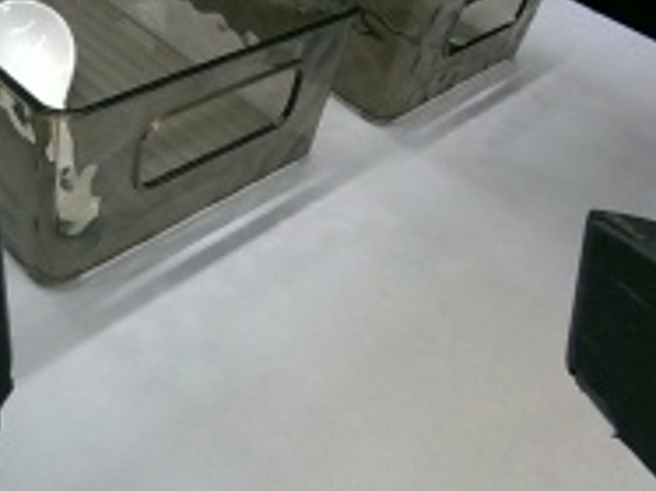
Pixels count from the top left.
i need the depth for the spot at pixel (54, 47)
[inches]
Approximately 13.1 in.

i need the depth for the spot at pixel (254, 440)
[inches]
Approximately 9.5 in.

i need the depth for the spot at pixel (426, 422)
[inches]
Approximately 10.5 in.

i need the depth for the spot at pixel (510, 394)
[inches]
Approximately 11.3 in.

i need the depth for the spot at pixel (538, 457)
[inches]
Approximately 10.6 in.

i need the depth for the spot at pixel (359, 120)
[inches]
Approximately 15.3 in.

